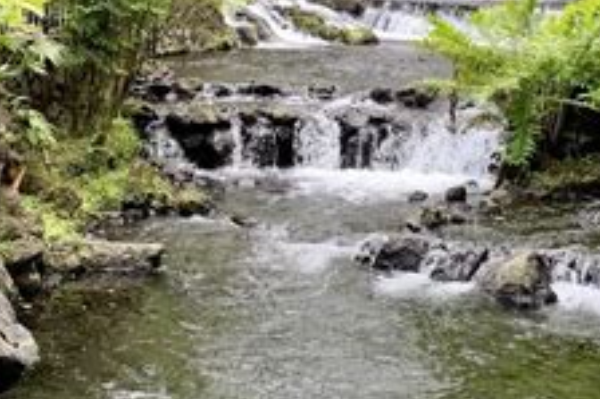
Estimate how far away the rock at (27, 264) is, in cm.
853.9
